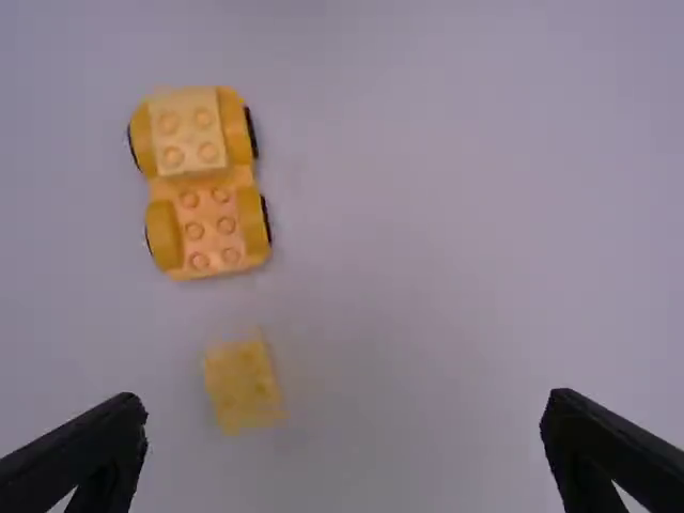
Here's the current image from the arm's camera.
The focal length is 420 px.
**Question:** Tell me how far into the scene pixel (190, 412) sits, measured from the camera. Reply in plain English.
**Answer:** In camera coordinates, pixel (190, 412) has a depth of 22.3 centimeters.

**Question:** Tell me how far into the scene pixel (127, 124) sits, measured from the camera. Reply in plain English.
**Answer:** In camera coordinates, pixel (127, 124) has a depth of 22.7 centimeters.

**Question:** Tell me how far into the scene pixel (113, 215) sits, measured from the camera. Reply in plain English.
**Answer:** In camera coordinates, pixel (113, 215) has a depth of 22.4 centimeters.

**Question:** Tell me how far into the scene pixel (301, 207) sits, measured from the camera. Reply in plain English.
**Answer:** In camera coordinates, pixel (301, 207) has a depth of 23.8 centimeters.

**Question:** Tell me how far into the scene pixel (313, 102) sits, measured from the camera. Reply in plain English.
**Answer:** In camera coordinates, pixel (313, 102) has a depth of 24.2 centimeters.

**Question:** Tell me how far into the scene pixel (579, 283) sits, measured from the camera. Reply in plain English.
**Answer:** In camera coordinates, pixel (579, 283) has a depth of 25.8 centimeters.

